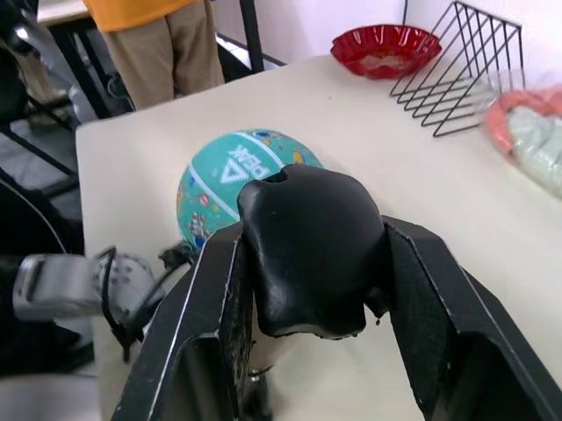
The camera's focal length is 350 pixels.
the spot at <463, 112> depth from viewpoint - 60.0 centimetres
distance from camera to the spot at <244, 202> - 8.8 centimetres
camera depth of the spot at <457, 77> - 61.8 centimetres
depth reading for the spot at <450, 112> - 58.3 centimetres
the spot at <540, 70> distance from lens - 60.1 centimetres
